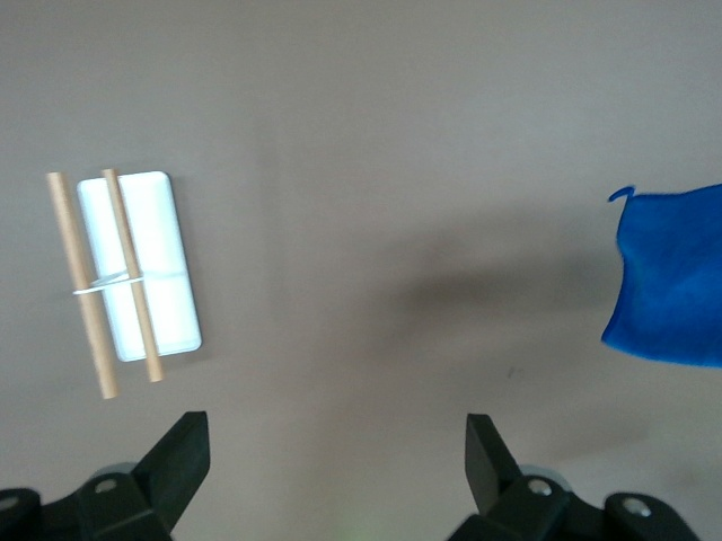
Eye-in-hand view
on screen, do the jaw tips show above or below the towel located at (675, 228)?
Below.
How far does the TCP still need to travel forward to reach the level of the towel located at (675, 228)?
22.4 centimeters.
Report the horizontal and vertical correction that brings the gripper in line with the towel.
Right by 28.2 centimeters; up by 8.4 centimeters.
